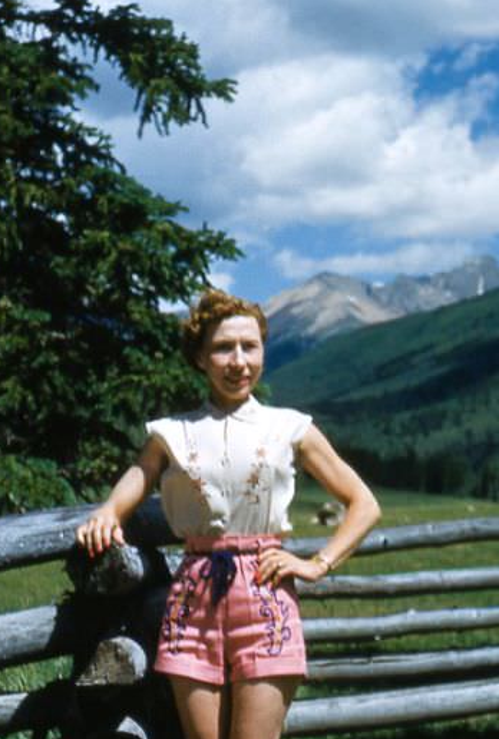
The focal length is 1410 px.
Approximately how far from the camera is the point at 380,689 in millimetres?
9912

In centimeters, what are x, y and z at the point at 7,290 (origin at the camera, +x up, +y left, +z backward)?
(55, 169, -1002)

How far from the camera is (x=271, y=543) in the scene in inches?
189

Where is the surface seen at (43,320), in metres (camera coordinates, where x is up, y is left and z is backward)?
(0.33, 1.39, -9.67)

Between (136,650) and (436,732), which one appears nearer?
(136,650)

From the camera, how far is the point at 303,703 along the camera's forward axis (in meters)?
8.26

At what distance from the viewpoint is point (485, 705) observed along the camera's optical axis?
9.00 metres

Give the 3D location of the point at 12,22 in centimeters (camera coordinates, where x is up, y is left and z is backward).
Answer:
(257, 176, -1076)

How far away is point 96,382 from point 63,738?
475 centimetres

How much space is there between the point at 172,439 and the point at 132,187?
5.46 meters

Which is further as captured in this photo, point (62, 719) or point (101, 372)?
point (101, 372)

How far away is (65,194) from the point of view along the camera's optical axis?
997 centimetres

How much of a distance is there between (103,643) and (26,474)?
14.3 feet

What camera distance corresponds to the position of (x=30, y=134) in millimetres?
9725

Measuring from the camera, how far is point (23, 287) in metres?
10.1

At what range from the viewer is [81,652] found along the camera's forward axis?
5166 mm

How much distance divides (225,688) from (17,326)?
5333 mm

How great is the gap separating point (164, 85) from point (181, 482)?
6.29 meters

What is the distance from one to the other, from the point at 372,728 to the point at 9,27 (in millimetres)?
5848

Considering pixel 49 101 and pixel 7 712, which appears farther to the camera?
pixel 49 101

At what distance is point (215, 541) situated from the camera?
4.79 meters
